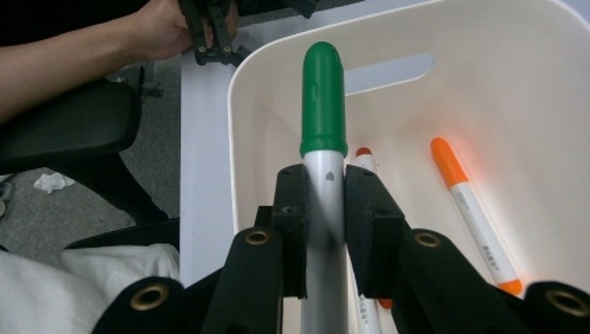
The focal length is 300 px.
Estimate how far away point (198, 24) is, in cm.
27.8
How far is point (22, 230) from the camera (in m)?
1.08
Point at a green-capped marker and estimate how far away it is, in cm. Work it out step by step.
Position in the image: (324, 124)
Endpoints: (302, 99), (342, 98)
Apparent size = sqrt((342 - 302)^2 + (99 - 98)^2) = 40 px
Physical size: about 1.6 cm
Distance from the camera = focal length * physical size / apparent size = 300 * 1.6 / 40 = 12.0 cm
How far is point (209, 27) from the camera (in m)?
0.29
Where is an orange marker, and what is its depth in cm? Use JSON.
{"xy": [504, 276], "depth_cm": 21.8}
